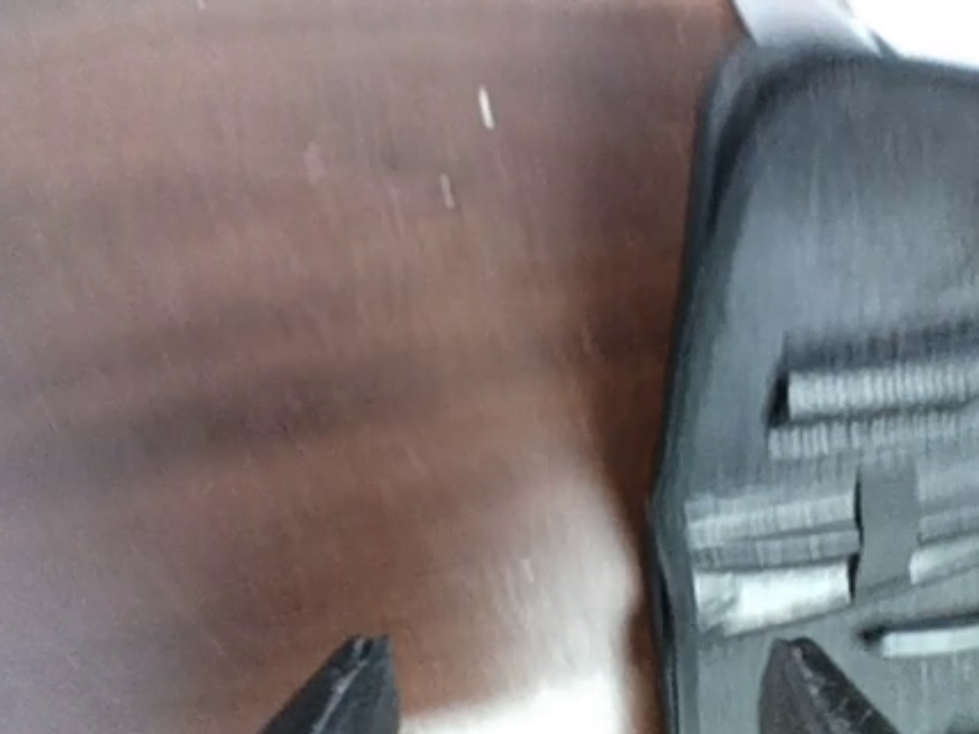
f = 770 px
- fingertip-to-black case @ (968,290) lateral offset (mm): right 84
- the black case offset from the jaw tips along pointing direction (mm): 76
- vertical aim offset for the black case, gripper frame (mm): up 22
